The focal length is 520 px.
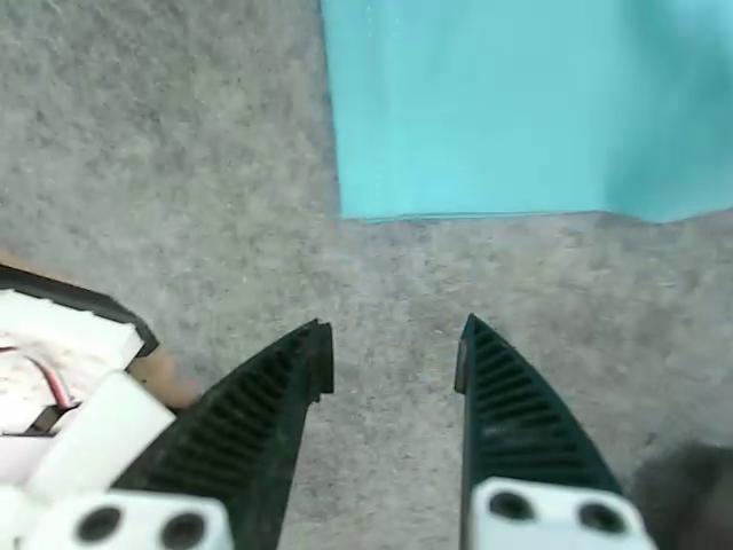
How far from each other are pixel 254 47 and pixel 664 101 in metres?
0.10

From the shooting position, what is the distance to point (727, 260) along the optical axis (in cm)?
14.4

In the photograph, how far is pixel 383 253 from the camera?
0.16 metres

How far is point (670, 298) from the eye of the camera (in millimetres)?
152

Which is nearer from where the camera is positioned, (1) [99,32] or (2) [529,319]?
(1) [99,32]

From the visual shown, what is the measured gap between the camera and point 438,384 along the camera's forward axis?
7.24 inches

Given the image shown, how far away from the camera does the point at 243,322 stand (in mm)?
179

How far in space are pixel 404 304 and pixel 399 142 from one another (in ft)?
0.17

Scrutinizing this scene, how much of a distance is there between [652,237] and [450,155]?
0.198 ft

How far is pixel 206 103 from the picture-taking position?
141 mm

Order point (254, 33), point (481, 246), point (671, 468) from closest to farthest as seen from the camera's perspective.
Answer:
point (254, 33) → point (481, 246) → point (671, 468)

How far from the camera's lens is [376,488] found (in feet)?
0.72

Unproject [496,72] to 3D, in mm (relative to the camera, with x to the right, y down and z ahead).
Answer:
(33, -47, 127)

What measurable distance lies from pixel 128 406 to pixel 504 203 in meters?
0.14

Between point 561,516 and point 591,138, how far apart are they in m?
0.09

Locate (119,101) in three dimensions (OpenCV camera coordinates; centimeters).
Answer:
(-6.6, -4.6, 14.3)

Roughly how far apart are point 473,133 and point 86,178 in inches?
4.46

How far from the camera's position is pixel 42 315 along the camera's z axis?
176 millimetres

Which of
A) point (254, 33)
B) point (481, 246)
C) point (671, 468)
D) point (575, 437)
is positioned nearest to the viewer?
point (575, 437)

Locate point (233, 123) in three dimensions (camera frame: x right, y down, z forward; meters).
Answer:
(-0.035, -0.040, 0.143)

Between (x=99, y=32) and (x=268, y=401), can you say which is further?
(x=99, y=32)

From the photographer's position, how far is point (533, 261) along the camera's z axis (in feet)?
0.50

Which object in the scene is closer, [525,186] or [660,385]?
[525,186]
